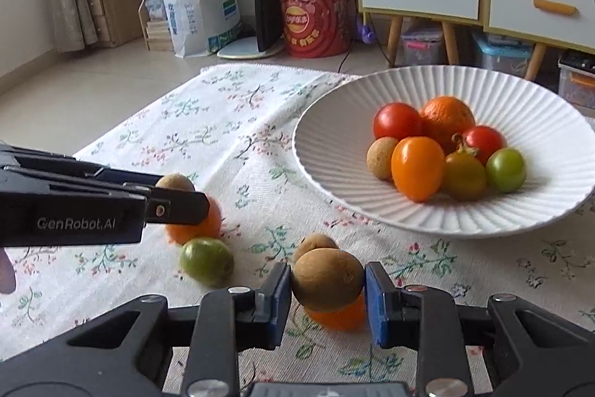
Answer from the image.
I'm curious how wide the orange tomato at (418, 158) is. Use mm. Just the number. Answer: 30
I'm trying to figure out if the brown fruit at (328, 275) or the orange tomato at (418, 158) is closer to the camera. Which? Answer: brown fruit
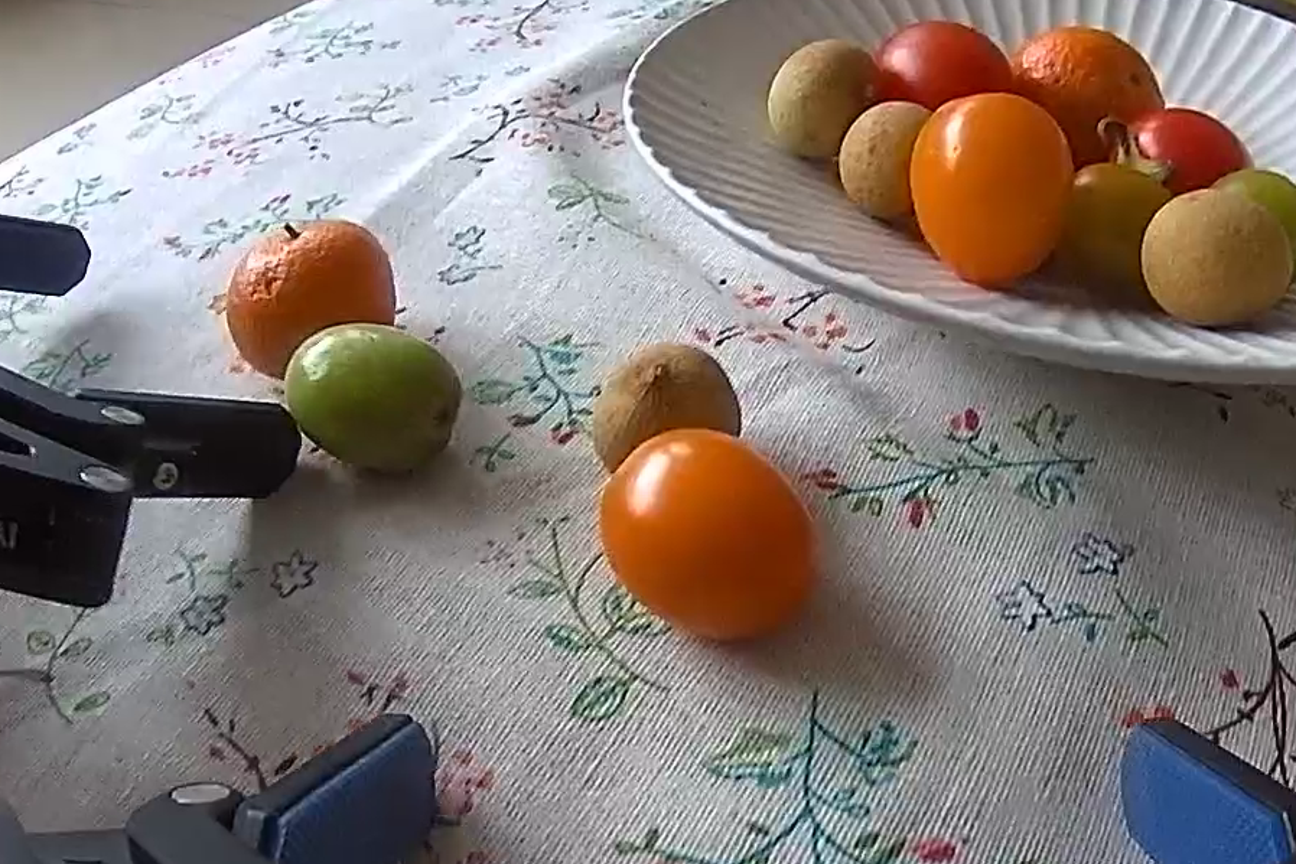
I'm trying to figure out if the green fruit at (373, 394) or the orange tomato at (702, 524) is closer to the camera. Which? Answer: orange tomato
